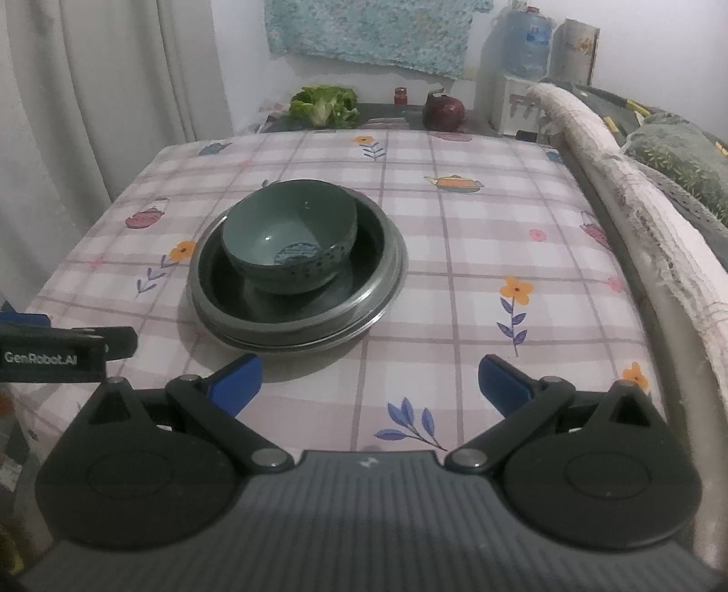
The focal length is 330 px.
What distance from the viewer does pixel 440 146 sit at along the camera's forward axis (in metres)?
0.527

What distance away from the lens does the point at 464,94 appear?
1872 mm

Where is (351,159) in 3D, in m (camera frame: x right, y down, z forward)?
(-0.027, -0.179, 0.497)

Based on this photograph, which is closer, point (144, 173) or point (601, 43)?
point (144, 173)

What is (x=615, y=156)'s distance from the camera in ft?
1.321

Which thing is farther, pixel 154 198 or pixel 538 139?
pixel 538 139

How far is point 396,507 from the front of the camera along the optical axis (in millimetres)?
44

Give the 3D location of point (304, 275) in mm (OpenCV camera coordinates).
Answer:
(-48, -1, 246)

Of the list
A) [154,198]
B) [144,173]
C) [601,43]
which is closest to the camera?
[154,198]

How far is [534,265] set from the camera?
0.325m

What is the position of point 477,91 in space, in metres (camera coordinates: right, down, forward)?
(0.674, -1.162, 1.839)

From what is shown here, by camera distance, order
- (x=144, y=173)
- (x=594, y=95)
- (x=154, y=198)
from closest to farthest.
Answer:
1. (x=154, y=198)
2. (x=144, y=173)
3. (x=594, y=95)

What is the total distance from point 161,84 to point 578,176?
6.034 ft

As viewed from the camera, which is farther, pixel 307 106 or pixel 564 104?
pixel 307 106

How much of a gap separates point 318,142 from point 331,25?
167.9cm

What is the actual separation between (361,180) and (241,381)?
1.254 feet

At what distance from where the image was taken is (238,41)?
145.3cm

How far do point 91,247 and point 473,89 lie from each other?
2135 millimetres

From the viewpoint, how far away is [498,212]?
392 mm

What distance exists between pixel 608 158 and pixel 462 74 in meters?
1.737

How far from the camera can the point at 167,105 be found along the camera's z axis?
1395mm

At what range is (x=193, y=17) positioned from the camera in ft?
3.796

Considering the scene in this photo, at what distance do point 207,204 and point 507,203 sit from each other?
0.403 metres
